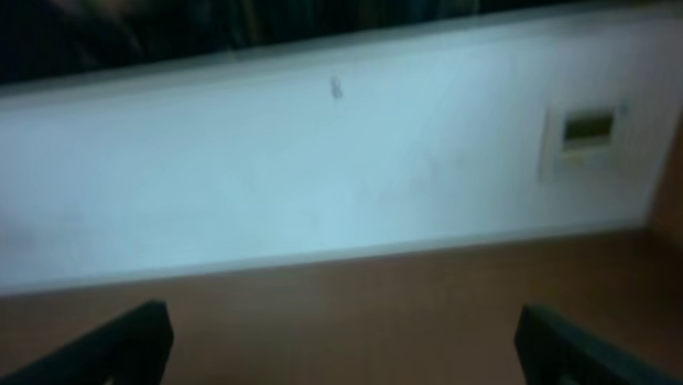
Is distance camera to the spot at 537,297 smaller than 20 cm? nope
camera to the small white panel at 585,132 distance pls 0.611 m
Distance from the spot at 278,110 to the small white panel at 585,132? 0.529 m
